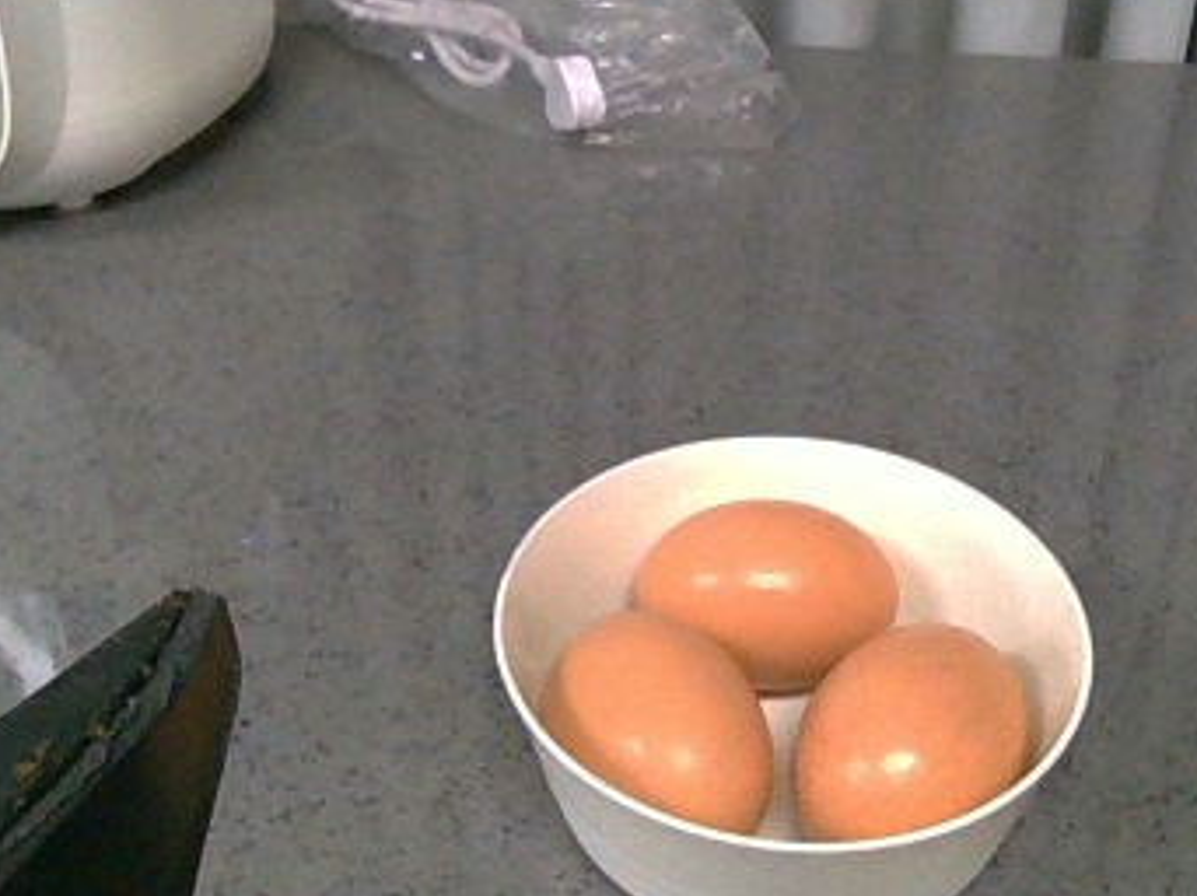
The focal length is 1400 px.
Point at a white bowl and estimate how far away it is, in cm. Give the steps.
Location: (978, 568)
Edges: (545, 514), (1006, 832)
Size in the image = sqrt((1006 - 545)^2 + (832 - 514)^2) = 560 px
Physical size: about 11.4 cm
Depth = focal length * physical size / size in the image = 1400 * 11.4 / 560 = 28.5 cm
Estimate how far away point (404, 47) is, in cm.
68.1
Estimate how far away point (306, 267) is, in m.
0.507
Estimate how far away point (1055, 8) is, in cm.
71.8
